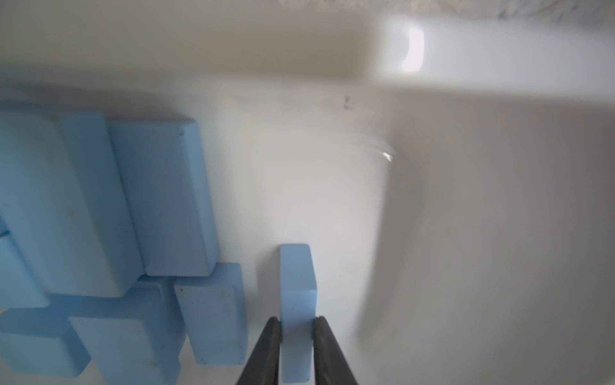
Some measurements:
Query: sideways and vertical correction to aim the gripper at the long blue brick at 159,149?
Result: 48 mm left; 70 mm up.
Query: How far is it, along the gripper's heading, from the fingertips to the long blue brick at 159,149?
Result: 11 mm.
Query: what's the in-plane offset to the small blue block at 298,278 from the tool tip's line
Result: 0 mm left; 23 mm up.
